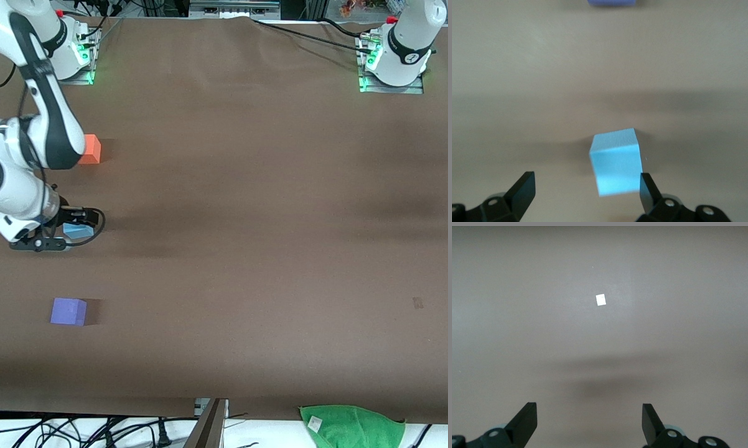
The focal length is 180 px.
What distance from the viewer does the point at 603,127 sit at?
0.264 m

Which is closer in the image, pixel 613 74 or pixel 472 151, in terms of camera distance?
pixel 613 74

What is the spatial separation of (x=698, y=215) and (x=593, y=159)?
0.131m

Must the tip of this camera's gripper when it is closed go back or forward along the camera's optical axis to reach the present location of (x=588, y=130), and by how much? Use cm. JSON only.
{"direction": "forward", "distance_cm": 10.4}

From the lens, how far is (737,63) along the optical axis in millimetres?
231

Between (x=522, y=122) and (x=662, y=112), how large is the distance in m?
0.209

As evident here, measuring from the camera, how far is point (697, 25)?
0.733 feet

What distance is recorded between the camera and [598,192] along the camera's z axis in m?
0.293

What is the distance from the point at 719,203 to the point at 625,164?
19.7 cm

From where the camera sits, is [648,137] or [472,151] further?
[472,151]

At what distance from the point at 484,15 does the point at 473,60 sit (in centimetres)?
6.4

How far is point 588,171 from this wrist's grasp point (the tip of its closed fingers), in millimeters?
126

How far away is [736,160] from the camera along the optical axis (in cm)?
26.4

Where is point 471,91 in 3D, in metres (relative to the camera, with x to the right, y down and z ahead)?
(-0.192, -0.030, 0.264)

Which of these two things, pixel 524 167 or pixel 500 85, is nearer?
pixel 500 85

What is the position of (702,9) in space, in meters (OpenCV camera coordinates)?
(0.125, -0.127, 0.219)

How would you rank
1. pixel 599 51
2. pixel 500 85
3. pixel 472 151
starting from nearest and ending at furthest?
pixel 599 51, pixel 500 85, pixel 472 151

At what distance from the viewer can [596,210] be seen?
0.990ft

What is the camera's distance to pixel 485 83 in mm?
259

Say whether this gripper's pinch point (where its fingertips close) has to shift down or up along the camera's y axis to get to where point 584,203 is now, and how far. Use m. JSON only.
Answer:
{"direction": "down", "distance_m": 0.094}

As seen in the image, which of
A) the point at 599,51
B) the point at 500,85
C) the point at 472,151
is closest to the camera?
the point at 599,51

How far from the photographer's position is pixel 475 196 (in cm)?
31.1

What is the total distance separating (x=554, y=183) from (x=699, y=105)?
0.252 meters

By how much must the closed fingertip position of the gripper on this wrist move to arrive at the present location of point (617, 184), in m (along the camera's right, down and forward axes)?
(0.030, 0.028, 0.051)

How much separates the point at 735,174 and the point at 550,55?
0.324 meters

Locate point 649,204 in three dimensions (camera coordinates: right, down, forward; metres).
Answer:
(0.032, 0.062, 0.119)

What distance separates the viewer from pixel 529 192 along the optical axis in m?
0.137
